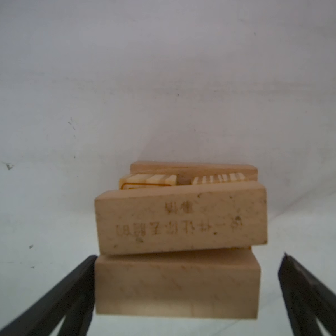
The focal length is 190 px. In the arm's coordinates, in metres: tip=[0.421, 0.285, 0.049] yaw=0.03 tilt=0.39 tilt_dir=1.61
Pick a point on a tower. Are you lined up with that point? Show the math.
Tower: pixel (179, 221)
Going straight down, the gripper lands at: (187, 266)
Gap right in the picture ≈ -0.003 m
Gap up in the picture ≈ 0.025 m
Picture right, in the arm's axes = (cos(yaw), sin(yaw)) = (cos(0.03), sin(0.03)) = (1.000, 0.030)
Picture up, in the arm's axes = (-sin(yaw), cos(yaw)) = (-0.030, 1.000)
Move = gap right × picture right + gap up × picture up = -0.003 × (1.000, 0.030) + 0.025 × (-0.030, 1.000) = (-0.004, 0.025) m
Goal = tip + move = (0.421, 0.285) + (-0.004, 0.025) = (0.417, 0.310) m
Distance to move = √((-0.004)² + 0.025²) = 0.025 m
Lined up (within 0.02 m)? 0.025 ≥ 0.02, so no
